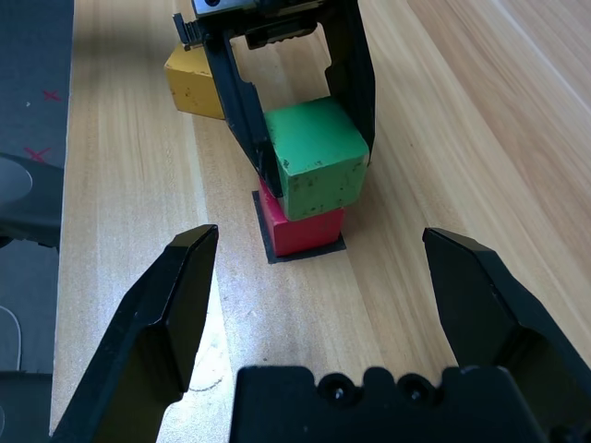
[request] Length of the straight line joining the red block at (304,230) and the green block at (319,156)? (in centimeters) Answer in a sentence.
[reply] The Euclidean distance from the red block at (304,230) to the green block at (319,156) measures 5.4 cm.
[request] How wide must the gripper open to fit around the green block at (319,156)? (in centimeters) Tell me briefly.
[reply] For the green block at (319,156), the width is 4.3 cm.
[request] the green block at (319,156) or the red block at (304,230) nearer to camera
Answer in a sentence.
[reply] Weighing the green block at (319,156) against the red block at (304,230) for camera distance, the nearer is the green block.
